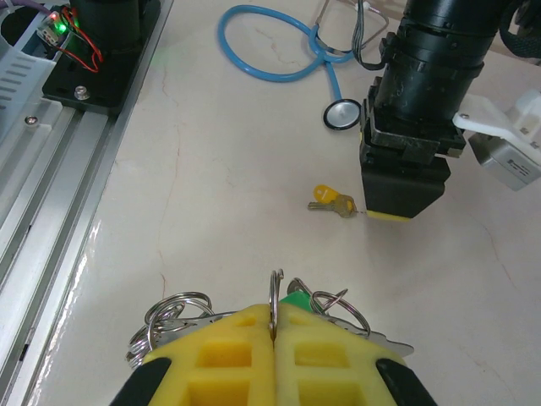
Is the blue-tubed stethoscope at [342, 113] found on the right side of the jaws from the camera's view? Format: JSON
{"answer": true}

